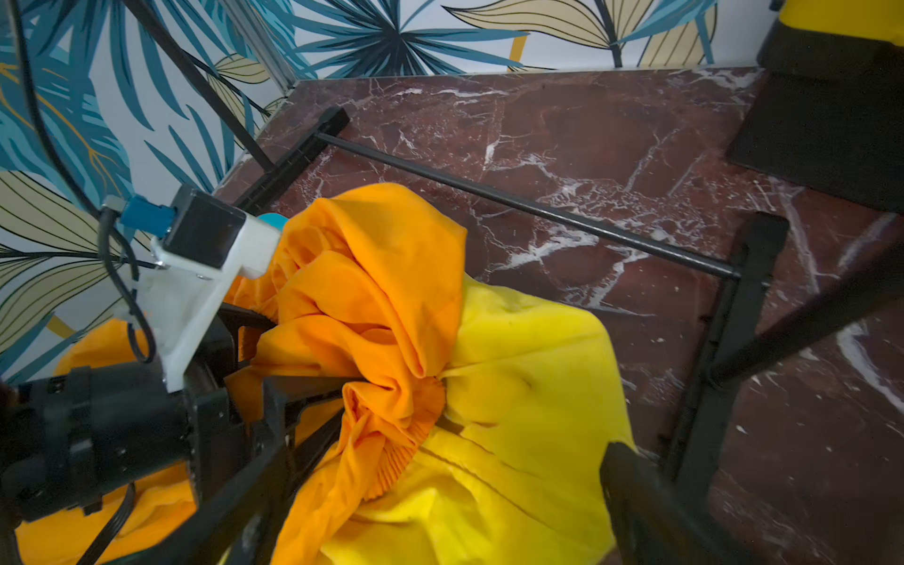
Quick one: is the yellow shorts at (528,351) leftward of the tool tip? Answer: No
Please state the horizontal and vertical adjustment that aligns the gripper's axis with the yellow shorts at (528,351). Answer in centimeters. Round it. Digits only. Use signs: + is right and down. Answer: [5, 4]
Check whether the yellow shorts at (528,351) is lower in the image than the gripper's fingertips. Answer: No
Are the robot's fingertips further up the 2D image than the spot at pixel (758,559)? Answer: Yes
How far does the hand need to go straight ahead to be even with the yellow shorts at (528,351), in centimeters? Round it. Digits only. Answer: 10
